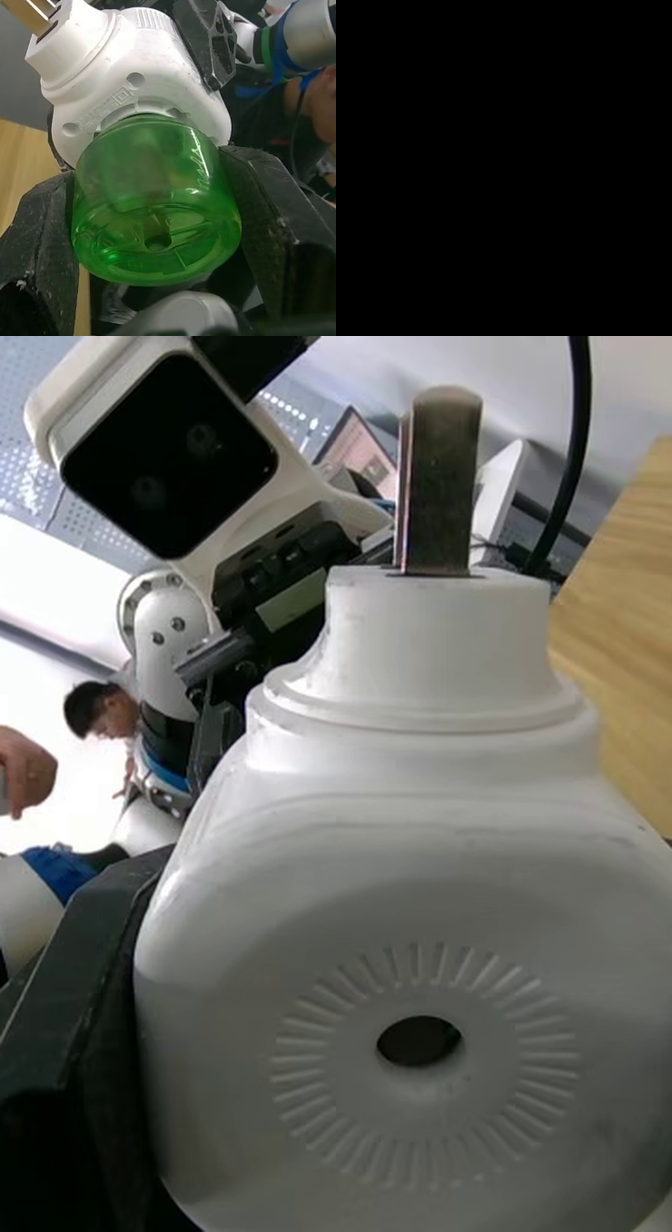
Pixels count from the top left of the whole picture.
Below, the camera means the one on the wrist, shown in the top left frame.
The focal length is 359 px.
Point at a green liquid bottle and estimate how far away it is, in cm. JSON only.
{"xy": [156, 206], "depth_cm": 8.1}
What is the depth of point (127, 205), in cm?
8.1
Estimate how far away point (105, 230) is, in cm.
8.7
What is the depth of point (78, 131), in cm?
11.3
